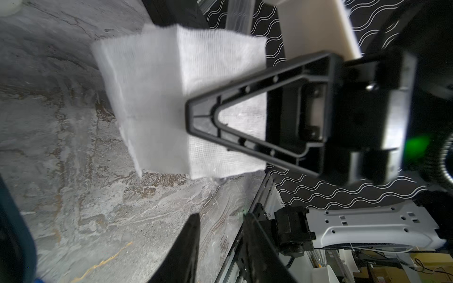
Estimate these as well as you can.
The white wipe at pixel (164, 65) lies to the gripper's left.
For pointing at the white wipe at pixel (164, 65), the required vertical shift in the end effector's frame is up.
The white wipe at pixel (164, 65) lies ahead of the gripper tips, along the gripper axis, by 2.1 cm.
